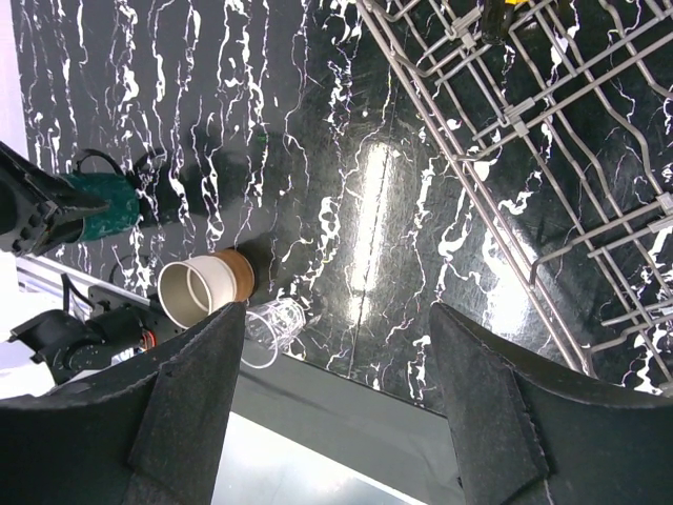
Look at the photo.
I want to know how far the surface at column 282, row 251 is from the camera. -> 0.475 m, roughly.
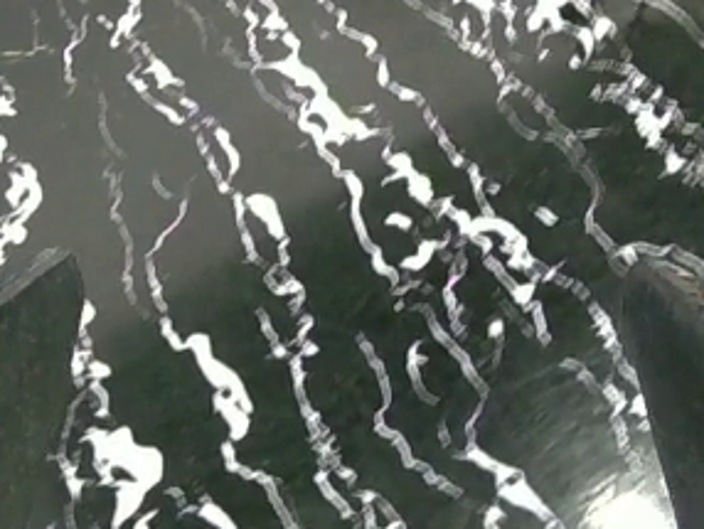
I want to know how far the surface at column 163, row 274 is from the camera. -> 0.462 m, roughly.
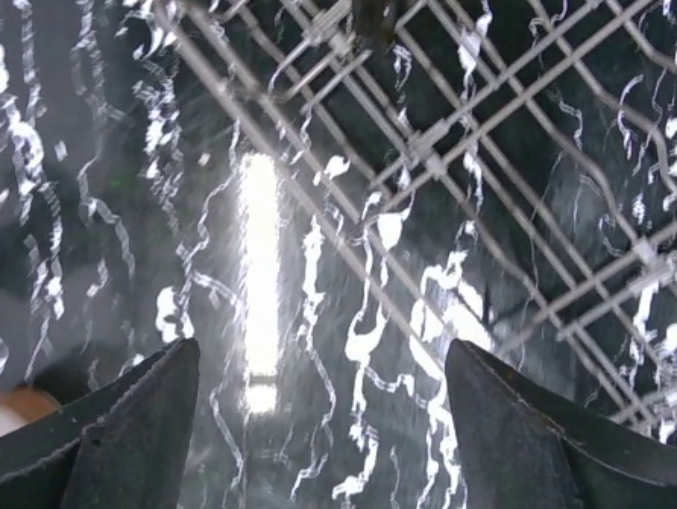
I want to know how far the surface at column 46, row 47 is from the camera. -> 0.376 m, roughly.
